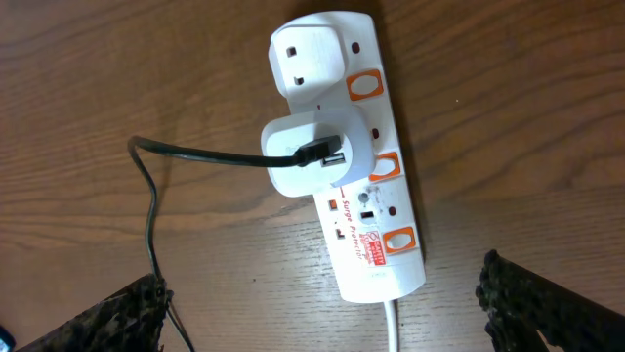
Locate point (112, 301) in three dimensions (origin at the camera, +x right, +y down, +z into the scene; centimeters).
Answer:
(-4.7, 3.1, 7.6)

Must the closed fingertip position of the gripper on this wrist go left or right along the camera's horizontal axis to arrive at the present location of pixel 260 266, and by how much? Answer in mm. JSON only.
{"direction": "left", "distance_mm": 45}

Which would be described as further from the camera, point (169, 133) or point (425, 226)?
point (169, 133)

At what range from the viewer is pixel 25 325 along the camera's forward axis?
1.432 ft

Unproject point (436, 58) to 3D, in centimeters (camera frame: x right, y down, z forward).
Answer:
(8.3, -7.7, 20.8)

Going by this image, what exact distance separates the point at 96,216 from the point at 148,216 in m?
0.074

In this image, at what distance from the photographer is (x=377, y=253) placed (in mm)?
225

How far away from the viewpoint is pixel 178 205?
0.988ft

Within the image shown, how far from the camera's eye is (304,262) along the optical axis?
27.8cm

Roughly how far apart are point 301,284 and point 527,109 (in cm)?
22.0

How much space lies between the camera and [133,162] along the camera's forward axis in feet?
0.995

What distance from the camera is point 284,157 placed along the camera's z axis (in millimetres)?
141

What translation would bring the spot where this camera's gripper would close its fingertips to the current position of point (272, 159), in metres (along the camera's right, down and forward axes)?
(-0.016, -0.041, 0.043)

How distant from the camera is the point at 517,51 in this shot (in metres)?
0.195

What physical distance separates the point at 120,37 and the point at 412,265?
302mm

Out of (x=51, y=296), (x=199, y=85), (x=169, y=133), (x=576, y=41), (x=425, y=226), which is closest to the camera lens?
(x=576, y=41)

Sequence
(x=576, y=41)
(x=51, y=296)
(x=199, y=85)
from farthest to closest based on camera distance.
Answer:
(x=51, y=296) > (x=199, y=85) > (x=576, y=41)

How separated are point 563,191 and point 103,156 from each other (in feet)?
1.272

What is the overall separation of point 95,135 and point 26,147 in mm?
101

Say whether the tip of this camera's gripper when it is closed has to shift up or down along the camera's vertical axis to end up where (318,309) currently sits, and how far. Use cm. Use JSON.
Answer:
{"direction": "down", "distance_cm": 8.8}

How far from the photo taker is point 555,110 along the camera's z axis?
7.74 inches

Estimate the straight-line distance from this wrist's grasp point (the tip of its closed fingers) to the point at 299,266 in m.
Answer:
0.192

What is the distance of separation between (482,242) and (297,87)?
0.569ft

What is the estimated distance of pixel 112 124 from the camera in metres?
0.297

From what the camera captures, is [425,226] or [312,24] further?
[425,226]

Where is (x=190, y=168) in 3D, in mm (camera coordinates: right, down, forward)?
(-107, -5, 285)

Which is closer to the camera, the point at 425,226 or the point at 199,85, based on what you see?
the point at 425,226
